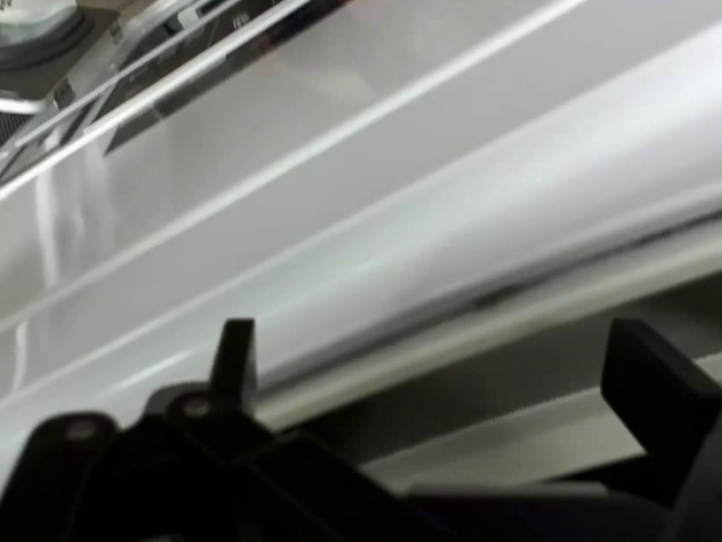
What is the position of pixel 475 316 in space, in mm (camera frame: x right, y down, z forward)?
(33, 13, 192)

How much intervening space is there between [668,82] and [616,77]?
0.013m

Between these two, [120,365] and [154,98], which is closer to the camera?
[120,365]

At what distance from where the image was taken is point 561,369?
220 millimetres

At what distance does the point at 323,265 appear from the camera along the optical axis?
19.8cm

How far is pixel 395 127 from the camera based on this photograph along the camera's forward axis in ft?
0.766

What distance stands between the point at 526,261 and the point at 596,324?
0.040 metres

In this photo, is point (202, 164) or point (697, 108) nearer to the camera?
point (697, 108)

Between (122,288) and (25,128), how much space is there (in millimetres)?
620

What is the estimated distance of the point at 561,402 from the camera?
226mm

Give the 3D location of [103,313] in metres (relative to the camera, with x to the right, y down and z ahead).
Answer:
(-0.099, 0.016, 0.241)

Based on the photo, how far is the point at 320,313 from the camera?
19.6 centimetres

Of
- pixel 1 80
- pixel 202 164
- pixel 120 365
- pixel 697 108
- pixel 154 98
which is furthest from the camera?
pixel 1 80

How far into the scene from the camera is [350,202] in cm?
20.8

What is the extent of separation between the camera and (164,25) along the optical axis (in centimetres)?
108.8

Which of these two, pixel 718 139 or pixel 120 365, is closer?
pixel 718 139

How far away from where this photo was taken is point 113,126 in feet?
1.689

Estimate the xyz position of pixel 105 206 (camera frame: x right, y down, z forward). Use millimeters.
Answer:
(-143, -36, 352)

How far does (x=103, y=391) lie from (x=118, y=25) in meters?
1.021

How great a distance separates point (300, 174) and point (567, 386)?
0.398ft

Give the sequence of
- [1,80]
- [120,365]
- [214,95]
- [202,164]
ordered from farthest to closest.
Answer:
[1,80], [214,95], [202,164], [120,365]

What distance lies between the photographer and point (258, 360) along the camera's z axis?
0.200 m

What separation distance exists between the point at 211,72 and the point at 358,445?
0.328 meters
